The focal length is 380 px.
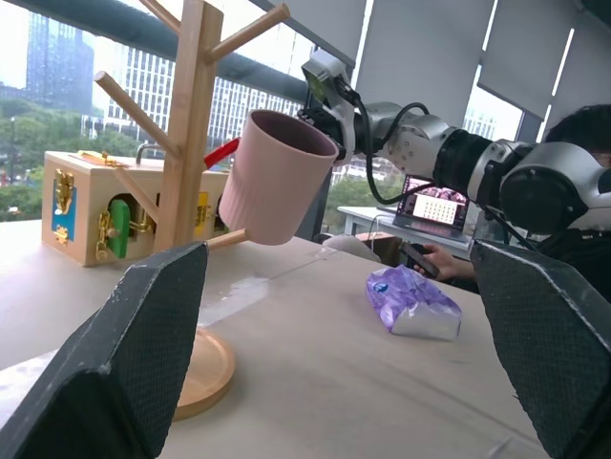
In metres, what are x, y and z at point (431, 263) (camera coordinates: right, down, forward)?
(0.271, 0.075, 0.823)

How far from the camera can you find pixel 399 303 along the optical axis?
1.525 ft

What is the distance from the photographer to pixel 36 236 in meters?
0.518

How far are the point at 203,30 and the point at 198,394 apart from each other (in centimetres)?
25.2

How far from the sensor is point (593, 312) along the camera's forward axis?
62 millimetres

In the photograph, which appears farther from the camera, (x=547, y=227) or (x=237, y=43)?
(x=547, y=227)

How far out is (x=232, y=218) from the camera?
1.059ft

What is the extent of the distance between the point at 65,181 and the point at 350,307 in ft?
1.309

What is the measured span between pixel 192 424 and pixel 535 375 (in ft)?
0.820

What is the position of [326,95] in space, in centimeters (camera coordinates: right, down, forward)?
(2.1, -14.1, 39.7)

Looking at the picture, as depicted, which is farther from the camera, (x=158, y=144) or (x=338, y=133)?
(x=338, y=133)

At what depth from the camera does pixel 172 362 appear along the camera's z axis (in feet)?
0.244

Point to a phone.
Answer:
(418, 259)

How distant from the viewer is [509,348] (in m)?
0.077

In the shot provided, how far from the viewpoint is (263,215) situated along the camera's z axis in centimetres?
30.8

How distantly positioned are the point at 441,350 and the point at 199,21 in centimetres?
40.5

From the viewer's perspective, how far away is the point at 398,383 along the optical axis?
357 millimetres

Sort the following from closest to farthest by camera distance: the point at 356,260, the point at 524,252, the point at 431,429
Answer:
1. the point at 524,252
2. the point at 431,429
3. the point at 356,260
